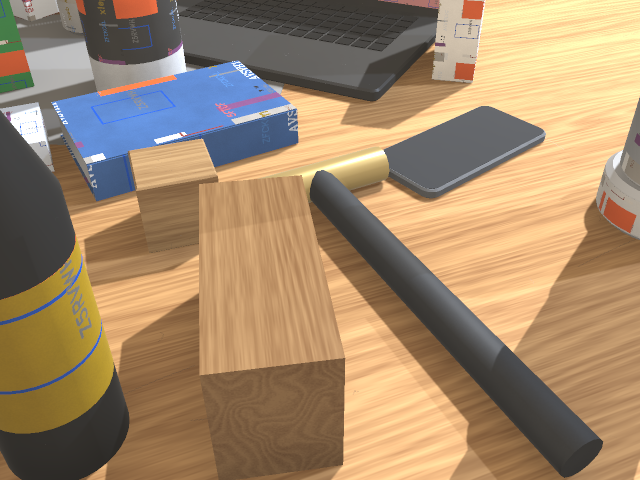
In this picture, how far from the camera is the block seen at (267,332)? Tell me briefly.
Its depth is about 27.7 cm.
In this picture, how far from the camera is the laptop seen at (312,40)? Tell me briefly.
Its depth is about 70.8 cm.
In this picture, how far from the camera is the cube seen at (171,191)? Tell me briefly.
Its depth is about 41.6 cm.
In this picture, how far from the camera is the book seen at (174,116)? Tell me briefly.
Its depth is about 52.6 cm.
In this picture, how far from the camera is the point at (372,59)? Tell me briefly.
Its depth is about 66.5 cm.
